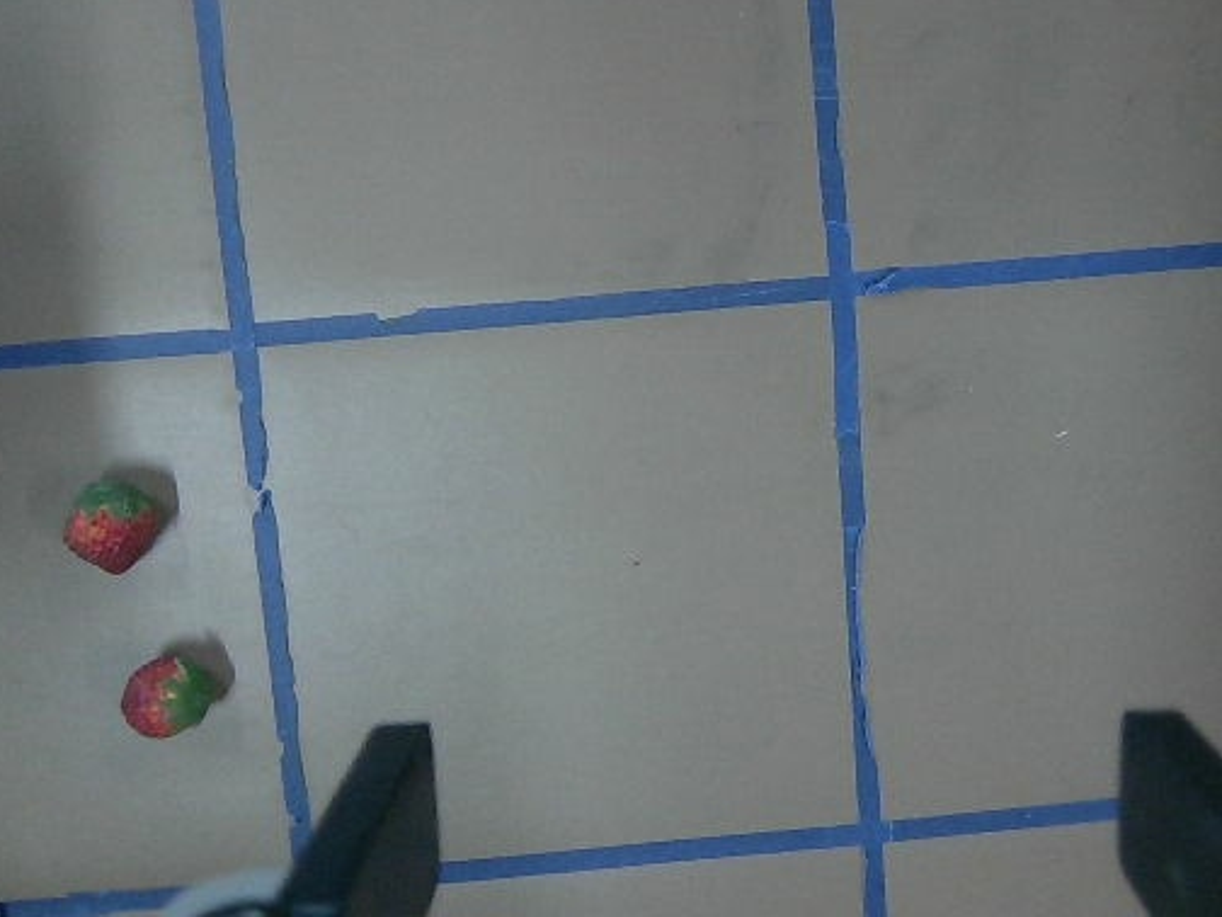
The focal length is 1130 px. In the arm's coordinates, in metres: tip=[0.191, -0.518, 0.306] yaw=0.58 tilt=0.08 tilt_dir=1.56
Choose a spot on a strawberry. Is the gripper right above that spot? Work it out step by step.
Strawberry: at (112, 527)
Spot straight below the gripper: (691, 450)
Offset right in the picture: about -0.223 m
Offset up in the picture: about -0.020 m
Picture right, in the arm's axes = (cos(yaw), sin(yaw)) = (cos(0.58), sin(0.58)) = (0.836, 0.548)
Picture up, in the arm's axes = (-sin(yaw), cos(yaw)) = (-0.548, 0.836)
Move = offset right * picture right + offset up * picture up = -0.223 * (0.836, 0.548) + (-0.020) * (-0.548, 0.836) = (-0.175, -0.139) m
New position = tip + move = (0.191, -0.518) + (-0.175, -0.139) = (0.016, -0.657) m
Length of the move = sqrt((-0.175)^2 + (-0.139)^2) = 0.223 m
Lined up (within 0.02 m)? 0.223 >= 0.02, so no
